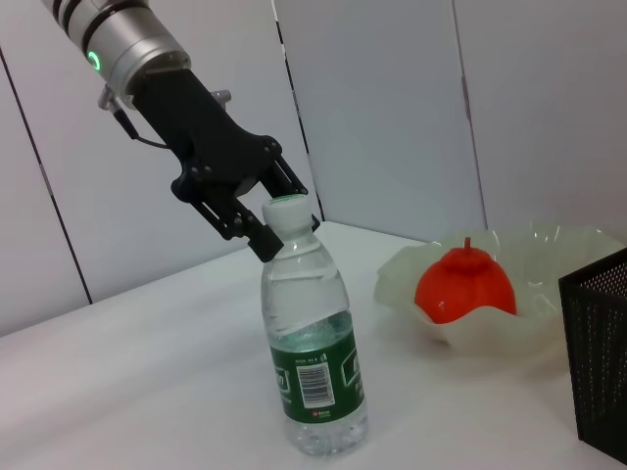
[request] Which of these is closer to the viewer: pixel (341, 174) or pixel (183, 410)? Answer in JSON.
[reply] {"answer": "pixel (183, 410)"}
[request] Pixel (435, 302) or pixel (161, 92): which one is farther away from the camera? Answer in JSON.
[reply] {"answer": "pixel (435, 302)"}
[request] Determine the distance from pixel (161, 92) to pixel (399, 244). Answer in mm. No need to be exact. Answer in JSON.
[reply] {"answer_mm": 506}
